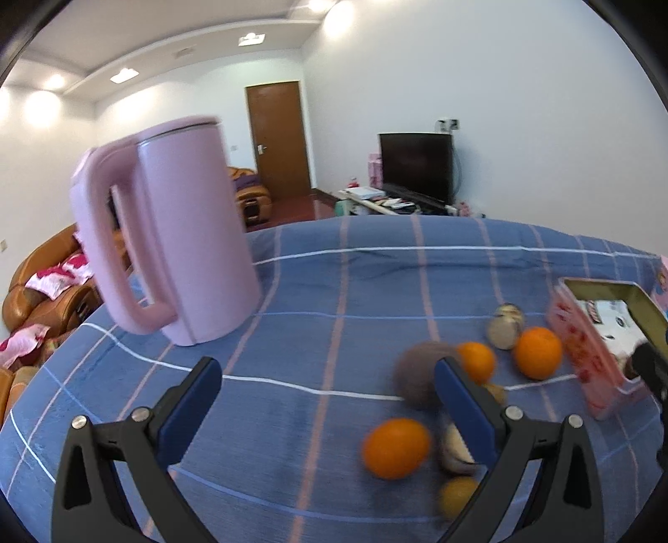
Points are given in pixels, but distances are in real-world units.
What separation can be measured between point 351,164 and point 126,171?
9.656 feet

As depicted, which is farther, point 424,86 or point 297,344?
point 424,86

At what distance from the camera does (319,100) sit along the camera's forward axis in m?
3.080

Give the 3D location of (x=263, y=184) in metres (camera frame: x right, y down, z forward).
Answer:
(-1.127, -1.420, 3.899)

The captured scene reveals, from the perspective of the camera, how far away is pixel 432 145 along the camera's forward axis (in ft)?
4.537

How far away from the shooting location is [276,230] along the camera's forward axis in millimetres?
342

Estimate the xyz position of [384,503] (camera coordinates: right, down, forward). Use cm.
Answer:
(3.0, 12.9, 9.8)

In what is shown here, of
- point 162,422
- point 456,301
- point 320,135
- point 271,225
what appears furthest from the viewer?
point 320,135

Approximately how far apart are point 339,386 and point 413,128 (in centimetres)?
200.7

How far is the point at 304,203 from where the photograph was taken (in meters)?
3.821

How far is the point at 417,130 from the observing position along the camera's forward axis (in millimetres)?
1653

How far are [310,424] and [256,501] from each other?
67 millimetres

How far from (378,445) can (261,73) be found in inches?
181.70

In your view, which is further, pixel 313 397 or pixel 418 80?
pixel 418 80

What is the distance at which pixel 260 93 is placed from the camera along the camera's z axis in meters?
3.258

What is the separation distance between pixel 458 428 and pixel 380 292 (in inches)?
8.02

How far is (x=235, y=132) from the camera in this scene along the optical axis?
3.392 meters

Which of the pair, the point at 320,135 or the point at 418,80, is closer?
the point at 418,80

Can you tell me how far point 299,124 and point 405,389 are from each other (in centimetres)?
438.8

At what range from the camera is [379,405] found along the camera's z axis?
16.2 centimetres

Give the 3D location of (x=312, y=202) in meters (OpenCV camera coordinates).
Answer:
(-0.320, -1.056, 3.836)

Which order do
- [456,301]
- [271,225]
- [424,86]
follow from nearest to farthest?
[456,301] < [424,86] < [271,225]

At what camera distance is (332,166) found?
336.0 centimetres
